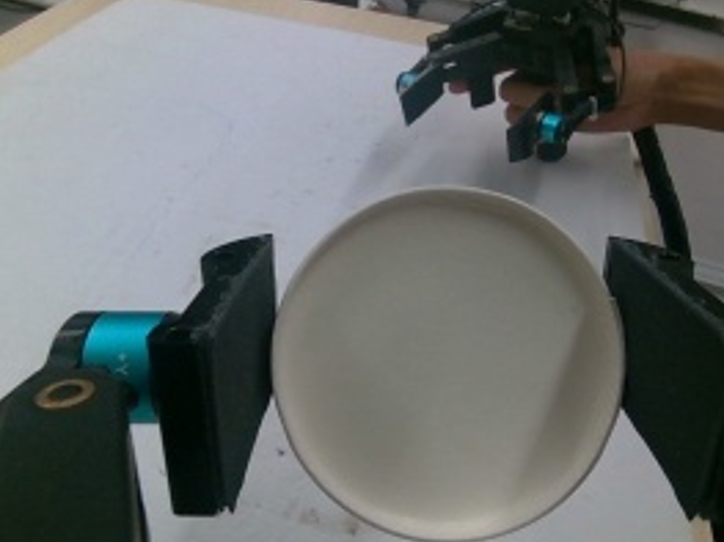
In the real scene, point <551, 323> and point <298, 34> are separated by 55.3 centimeters, point to point.
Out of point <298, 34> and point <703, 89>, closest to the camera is point <703, 89>.
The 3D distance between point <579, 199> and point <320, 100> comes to 22.1 centimeters.
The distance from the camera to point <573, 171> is 44.9 centimeters.
